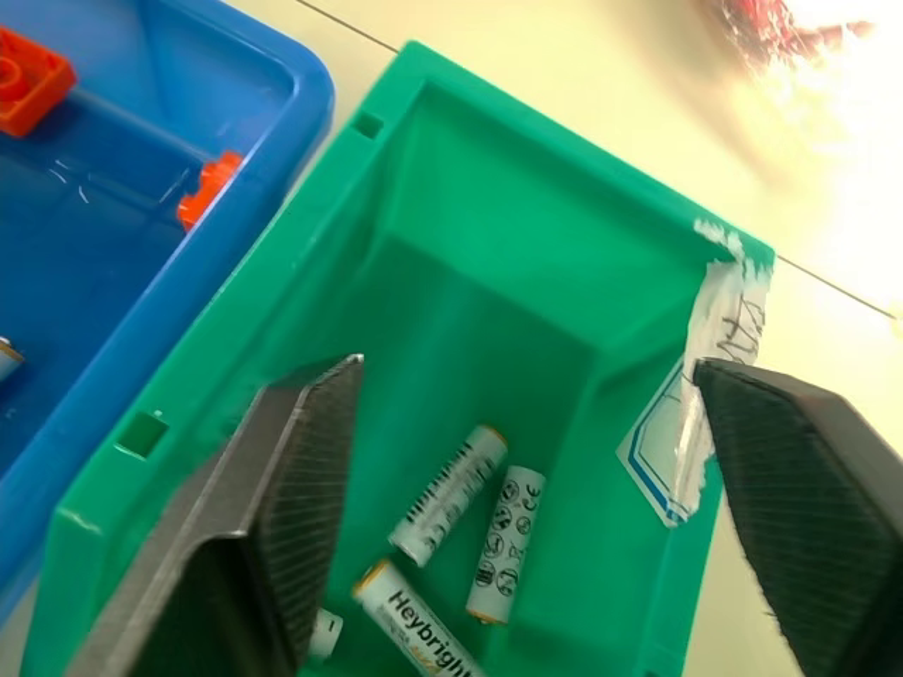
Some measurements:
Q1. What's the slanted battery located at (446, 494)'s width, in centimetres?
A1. roughly 1.5cm

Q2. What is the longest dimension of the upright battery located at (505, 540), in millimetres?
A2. Roughly 52mm at its longest.

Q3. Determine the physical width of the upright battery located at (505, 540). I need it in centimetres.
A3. I'd estimate 1.4cm.

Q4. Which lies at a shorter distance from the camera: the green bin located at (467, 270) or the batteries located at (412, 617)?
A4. The batteries is nearer.

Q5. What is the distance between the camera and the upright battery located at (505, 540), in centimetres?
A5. It's 18.8cm away.

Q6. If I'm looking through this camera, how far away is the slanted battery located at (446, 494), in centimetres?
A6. It's 18.7cm away.

